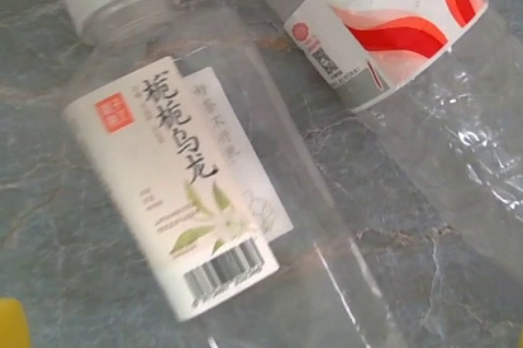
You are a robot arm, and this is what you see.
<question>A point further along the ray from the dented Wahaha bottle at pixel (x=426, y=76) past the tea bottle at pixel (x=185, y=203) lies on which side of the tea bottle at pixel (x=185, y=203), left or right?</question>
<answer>Left.</answer>
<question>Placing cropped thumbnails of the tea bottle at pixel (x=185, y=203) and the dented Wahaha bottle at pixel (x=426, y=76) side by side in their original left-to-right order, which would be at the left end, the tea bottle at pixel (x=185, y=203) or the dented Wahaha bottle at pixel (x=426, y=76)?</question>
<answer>The tea bottle.</answer>
